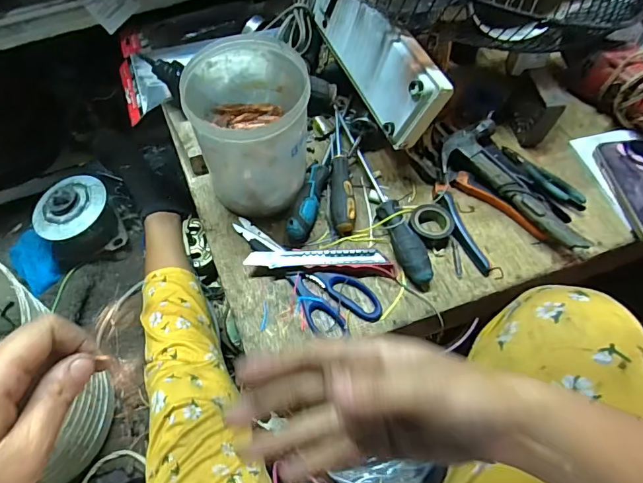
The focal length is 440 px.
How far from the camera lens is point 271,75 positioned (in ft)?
1.727

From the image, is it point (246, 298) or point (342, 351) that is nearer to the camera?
point (342, 351)

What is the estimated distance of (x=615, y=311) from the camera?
37.5 cm

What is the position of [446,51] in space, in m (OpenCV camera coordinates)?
(0.173, -0.273, 0.665)

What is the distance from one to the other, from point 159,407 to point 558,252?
52.8 cm

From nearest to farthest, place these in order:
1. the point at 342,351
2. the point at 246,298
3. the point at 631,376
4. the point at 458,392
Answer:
the point at 458,392 → the point at 342,351 → the point at 631,376 → the point at 246,298

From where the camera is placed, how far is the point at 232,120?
0.540 m

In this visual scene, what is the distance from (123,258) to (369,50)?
650 mm

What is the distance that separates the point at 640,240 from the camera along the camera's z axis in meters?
0.585

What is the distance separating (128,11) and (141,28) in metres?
0.030

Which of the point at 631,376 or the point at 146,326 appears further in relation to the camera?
the point at 146,326

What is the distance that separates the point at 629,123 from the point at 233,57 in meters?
0.545

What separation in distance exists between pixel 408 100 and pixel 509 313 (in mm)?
268

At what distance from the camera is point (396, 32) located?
1.799 ft

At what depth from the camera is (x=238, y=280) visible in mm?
536

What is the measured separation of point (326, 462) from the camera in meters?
0.267

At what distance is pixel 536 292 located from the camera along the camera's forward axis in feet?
1.348

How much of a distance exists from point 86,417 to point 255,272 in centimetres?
33.2

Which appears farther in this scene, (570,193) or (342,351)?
(570,193)

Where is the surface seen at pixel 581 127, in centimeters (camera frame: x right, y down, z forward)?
(36.3, -16.3, 69.1)

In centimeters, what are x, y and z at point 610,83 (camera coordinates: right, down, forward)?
(38.3, -21.4, 66.1)

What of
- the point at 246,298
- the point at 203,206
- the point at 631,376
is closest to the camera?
the point at 631,376

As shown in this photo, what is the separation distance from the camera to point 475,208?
0.613 meters
